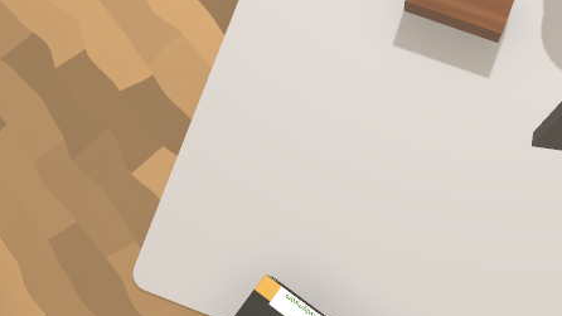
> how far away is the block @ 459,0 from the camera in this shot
28 inches
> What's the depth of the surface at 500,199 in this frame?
28 inches
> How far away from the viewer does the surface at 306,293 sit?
28 inches
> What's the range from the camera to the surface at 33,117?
29 inches
